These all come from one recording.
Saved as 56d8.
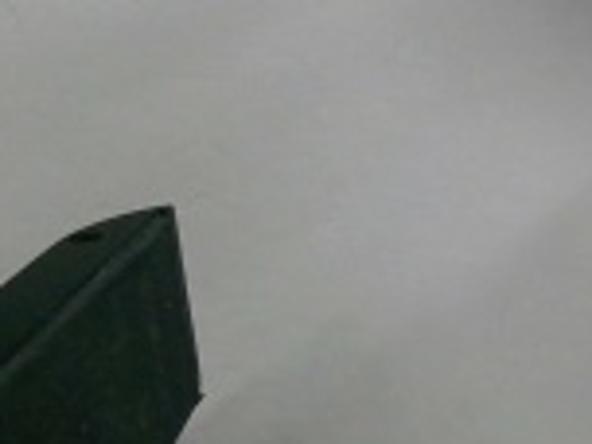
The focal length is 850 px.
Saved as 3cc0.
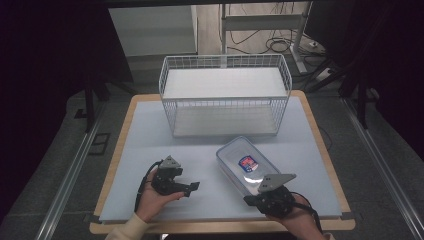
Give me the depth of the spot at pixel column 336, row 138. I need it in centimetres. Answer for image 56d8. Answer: 15.4
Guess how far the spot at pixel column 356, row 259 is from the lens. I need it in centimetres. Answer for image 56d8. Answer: 14.2
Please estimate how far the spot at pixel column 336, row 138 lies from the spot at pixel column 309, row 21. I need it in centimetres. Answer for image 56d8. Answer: 2.7
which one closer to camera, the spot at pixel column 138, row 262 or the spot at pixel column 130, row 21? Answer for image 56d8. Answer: spot at pixel column 138, row 262
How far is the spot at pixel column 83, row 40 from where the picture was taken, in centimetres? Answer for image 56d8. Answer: 16.1
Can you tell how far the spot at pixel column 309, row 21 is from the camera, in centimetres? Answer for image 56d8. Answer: 16.7
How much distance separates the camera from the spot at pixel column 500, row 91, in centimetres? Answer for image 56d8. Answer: 16.1
